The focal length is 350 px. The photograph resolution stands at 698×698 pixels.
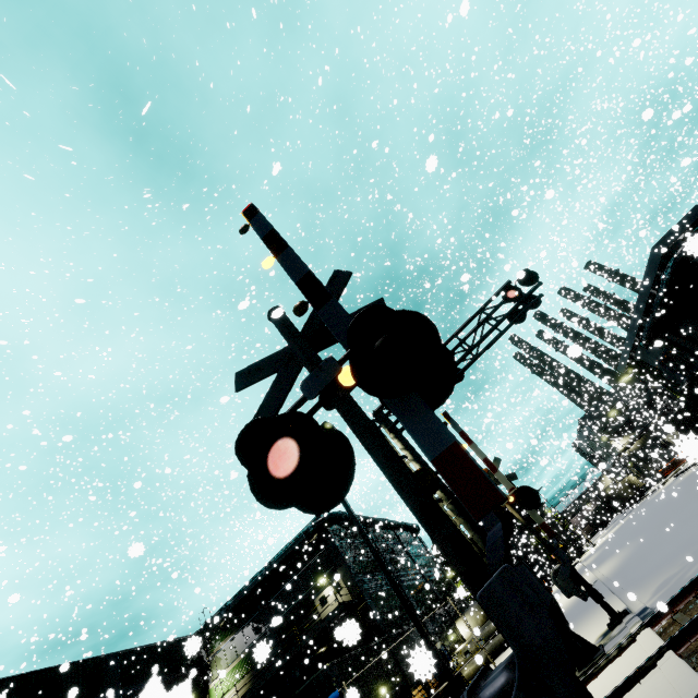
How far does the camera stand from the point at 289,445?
2777 millimetres

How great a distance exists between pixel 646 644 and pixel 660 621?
1053mm

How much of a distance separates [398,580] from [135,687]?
71.6 feet

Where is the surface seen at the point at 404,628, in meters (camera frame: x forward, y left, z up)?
(27.52, -4.34, -22.06)

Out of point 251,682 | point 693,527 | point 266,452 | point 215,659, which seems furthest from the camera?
point 215,659

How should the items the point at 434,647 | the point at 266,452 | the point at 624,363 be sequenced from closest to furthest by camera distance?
the point at 266,452
the point at 434,647
the point at 624,363

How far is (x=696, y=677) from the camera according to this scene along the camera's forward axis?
4465mm

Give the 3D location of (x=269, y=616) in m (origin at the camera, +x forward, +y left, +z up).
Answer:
(29.02, 6.57, -22.26)

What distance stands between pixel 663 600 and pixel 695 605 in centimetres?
297

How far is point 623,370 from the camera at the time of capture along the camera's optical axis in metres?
40.3

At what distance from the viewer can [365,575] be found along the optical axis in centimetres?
2944

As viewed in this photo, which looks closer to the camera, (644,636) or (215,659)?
(644,636)

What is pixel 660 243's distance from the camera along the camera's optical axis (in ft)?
79.8

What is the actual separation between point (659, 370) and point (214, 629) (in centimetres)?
5055

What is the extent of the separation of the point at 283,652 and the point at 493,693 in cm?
3443

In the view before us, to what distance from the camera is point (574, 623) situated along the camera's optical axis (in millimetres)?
13961

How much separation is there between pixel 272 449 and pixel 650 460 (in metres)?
81.6

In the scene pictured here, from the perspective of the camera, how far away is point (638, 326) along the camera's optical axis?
32.2 m

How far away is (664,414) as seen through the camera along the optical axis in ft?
204

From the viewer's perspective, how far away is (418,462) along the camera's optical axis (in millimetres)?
12148

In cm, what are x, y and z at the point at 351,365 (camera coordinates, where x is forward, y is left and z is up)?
(286, -2, -14)

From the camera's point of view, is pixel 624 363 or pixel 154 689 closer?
pixel 154 689

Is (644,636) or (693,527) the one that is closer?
(644,636)
